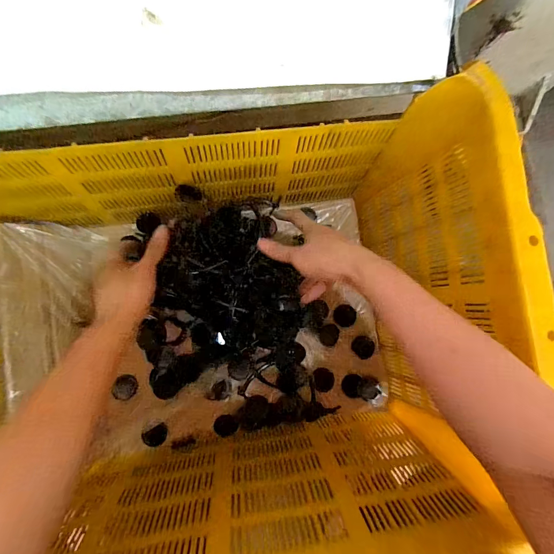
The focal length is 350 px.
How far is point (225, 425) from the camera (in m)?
0.514
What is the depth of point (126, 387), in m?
0.504
